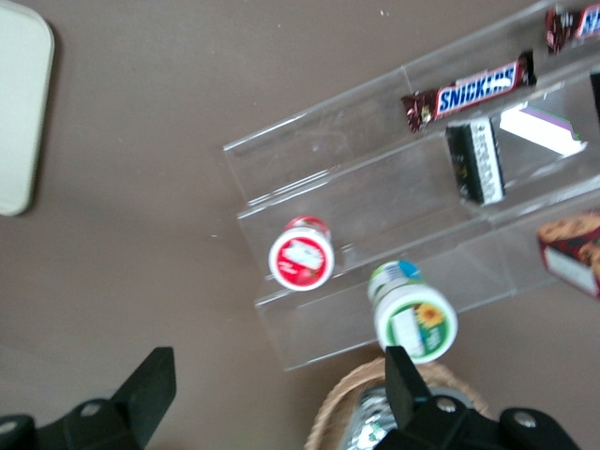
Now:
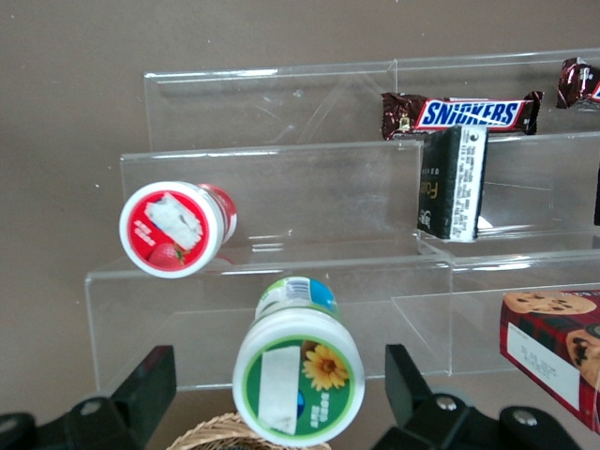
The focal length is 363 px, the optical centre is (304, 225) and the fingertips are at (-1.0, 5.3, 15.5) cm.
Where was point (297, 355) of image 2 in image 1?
[410, 313]
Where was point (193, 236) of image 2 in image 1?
[317, 260]
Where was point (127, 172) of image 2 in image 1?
[245, 226]
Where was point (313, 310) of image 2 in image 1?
[410, 285]
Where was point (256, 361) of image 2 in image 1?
[389, 323]
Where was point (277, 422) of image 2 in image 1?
[411, 351]
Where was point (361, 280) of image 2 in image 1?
[431, 250]
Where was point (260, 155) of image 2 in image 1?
[329, 182]
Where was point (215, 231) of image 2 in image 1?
[329, 252]
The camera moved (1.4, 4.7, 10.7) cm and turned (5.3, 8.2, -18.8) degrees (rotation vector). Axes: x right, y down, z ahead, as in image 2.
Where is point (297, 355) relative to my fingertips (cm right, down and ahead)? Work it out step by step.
Same point in image 1: (410, 313)
Lens distortion: small
With the camera's turn undone = (410, 313) rotated by (-5.3, -8.2, 18.8) degrees = (320, 368)
Disparity in x = 320 - 297 = 23 px
Pixels from centre = 320 - 304 = 16 px
Depth = (focal length * move right - pixels from centre * move ahead) / disparity = (363 * 1.4 - 16 * 10.7) / 23 = (508.2 - 171.2) / 23 = 337 / 23 = 14.7 cm
Right of the camera = (x - centre x) * depth / focal length = (297 - 304) * 14.7 / 363 = -0.3 cm
Down from the camera = (y - centre y) * depth / focal length = (355 - 225) * 14.7 / 363 = 5.3 cm
Offset = (right, down, depth) - fingertips = (-0.3, 5.3, 14.7) - (-1.0, 5.3, 15.5) = (0.7, 0.0, -0.8) cm
Between the fingers? yes
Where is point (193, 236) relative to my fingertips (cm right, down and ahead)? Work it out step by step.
Same point in image 1: (317, 260)
Lens distortion: small
With the camera's turn undone = (317, 260) rotated by (-5.3, -8.2, 18.8) degrees = (248, 288)
Disparity in x = 248 - 193 = 55 px
Pixels from centre = 248 - 304 = -56 px
Depth = (focal length * move right - pixels from centre * move ahead) / disparity = (363 * 1.4 - (-56) * 10.7) / 55 = (508.2 - (-599.2)) / 55 = 1107.4 / 55 = 20.1 cm
Right of the camera = (x - centre x) * depth / focal length = (193 - 304) * 20.1 / 363 = -6.1 cm
Down from the camera = (y - centre y) * depth / focal length = (236 - 225) * 20.1 / 363 = 0.6 cm
Offset = (right, down, depth) - fingertips = (-6.1, 0.6, 20.1) - (-1.0, 5.3, 15.5) = (-5.1, -4.7, 4.6) cm
Between the fingers? no
